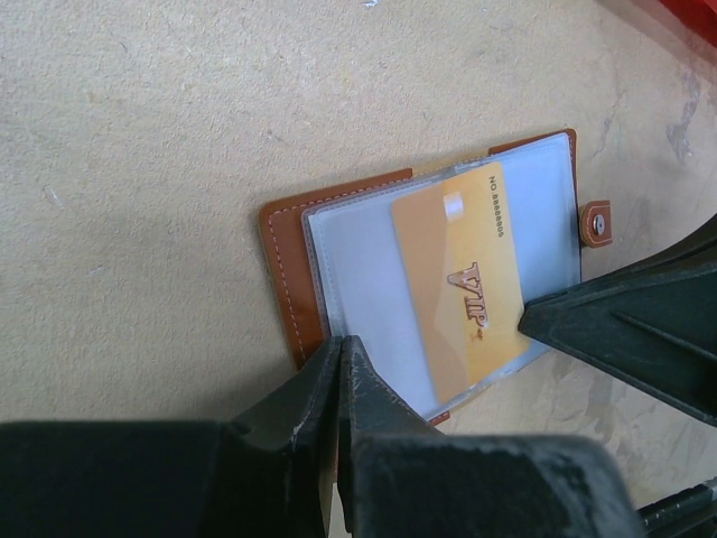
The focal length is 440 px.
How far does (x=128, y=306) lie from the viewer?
12.0 centimetres

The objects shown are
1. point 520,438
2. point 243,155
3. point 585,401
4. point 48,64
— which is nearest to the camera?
point 520,438

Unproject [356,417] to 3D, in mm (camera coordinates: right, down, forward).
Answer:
(-1, 26, 79)

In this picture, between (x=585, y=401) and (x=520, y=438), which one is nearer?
(x=520, y=438)

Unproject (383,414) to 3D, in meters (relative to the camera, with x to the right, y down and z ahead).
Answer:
(0.004, 0.026, 0.082)

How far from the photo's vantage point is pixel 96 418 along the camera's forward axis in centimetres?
11.9

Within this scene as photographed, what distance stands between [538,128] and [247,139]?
13.9 centimetres

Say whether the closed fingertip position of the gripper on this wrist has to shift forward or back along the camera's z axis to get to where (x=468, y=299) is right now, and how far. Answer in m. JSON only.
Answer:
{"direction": "forward", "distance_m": 0.026}

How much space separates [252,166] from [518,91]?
12.8 cm

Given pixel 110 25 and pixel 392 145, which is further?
pixel 392 145

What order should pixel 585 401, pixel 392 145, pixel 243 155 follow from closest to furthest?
pixel 243 155
pixel 392 145
pixel 585 401

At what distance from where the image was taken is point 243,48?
0.13 metres

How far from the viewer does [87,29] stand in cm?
10.8

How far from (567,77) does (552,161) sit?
4.6 cm

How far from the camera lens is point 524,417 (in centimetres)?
21.9

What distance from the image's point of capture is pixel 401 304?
0.519 feet

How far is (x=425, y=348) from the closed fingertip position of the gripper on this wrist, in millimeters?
36

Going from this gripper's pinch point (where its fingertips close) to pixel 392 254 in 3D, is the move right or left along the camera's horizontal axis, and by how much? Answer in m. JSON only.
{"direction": "right", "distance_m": 0.018}

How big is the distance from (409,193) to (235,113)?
63 mm

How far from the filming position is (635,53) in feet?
0.78

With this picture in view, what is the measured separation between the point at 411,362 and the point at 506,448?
0.13 metres

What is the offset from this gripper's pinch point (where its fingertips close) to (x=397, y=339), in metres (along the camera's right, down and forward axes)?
(0.020, -0.001, 0.011)

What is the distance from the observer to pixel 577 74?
0.21m

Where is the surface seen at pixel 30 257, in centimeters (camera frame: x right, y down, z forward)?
(-8.3, -0.4, 10.7)

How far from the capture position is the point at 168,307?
0.411 ft

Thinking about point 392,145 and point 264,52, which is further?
point 392,145

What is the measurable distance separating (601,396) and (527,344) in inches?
3.71
